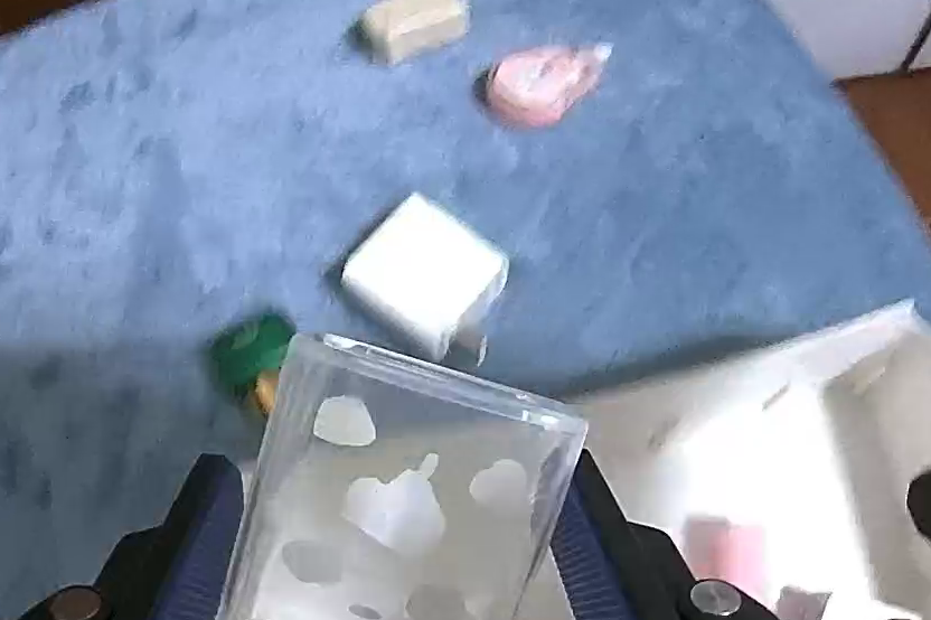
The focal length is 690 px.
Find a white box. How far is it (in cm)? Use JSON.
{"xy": [426, 274], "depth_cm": 30.2}
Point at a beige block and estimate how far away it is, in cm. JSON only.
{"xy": [415, 22], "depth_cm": 37.8}
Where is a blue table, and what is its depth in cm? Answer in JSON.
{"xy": [119, 171], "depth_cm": 38.3}
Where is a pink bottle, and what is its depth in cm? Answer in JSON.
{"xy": [538, 84], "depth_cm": 35.9}
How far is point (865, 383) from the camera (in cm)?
26.7
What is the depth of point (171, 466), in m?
0.304
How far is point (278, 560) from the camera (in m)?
0.109
